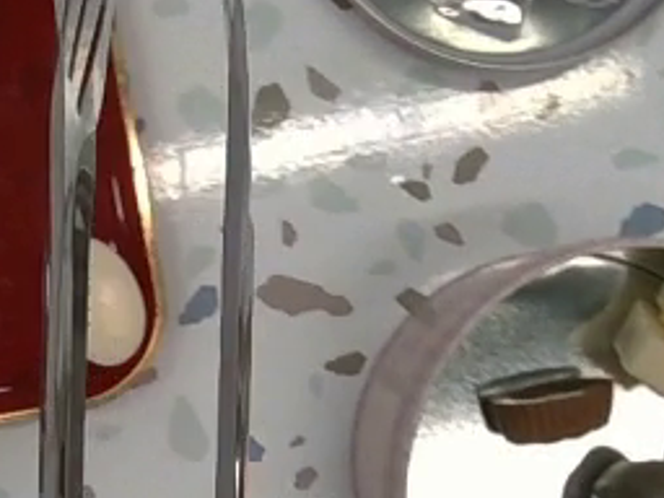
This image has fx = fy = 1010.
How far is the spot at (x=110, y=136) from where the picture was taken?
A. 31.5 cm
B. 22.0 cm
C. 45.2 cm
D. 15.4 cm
A. 31.5 cm
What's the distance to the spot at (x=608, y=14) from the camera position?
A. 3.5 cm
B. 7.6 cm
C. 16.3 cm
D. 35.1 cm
D. 35.1 cm
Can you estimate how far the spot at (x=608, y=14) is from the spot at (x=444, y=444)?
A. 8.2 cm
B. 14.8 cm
B. 14.8 cm
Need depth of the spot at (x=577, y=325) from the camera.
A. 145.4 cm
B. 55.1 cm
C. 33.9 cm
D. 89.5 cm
C. 33.9 cm
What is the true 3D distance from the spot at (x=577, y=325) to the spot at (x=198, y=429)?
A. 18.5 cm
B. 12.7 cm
B. 12.7 cm
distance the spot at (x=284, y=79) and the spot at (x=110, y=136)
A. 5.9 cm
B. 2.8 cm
A. 5.9 cm
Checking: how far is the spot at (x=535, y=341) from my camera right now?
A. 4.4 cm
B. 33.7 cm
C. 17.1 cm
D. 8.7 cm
B. 33.7 cm
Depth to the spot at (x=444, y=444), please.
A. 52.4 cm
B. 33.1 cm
B. 33.1 cm
